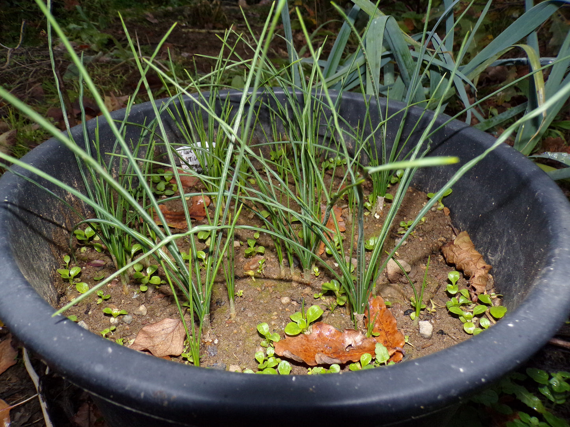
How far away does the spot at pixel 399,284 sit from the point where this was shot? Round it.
42 cm
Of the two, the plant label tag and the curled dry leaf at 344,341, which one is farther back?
The plant label tag
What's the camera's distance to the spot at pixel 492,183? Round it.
40 cm
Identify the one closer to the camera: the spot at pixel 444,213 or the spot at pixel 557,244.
The spot at pixel 557,244
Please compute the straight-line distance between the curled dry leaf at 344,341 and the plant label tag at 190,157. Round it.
24 cm
